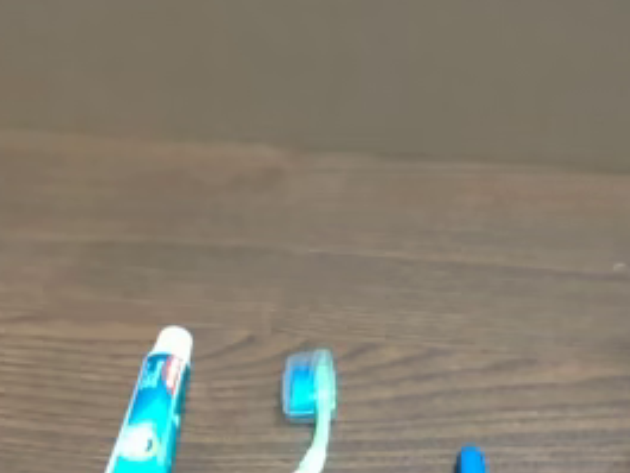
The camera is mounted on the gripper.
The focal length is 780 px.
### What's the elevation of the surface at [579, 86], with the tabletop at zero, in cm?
around 6.7 cm

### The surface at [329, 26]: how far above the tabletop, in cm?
around 9.9 cm

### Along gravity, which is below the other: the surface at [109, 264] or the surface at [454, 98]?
the surface at [109, 264]

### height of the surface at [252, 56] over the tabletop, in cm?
around 7.3 cm

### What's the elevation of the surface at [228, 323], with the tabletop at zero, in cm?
around 0.0 cm

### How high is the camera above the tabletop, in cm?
around 24.7 cm

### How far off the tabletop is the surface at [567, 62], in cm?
around 8.4 cm

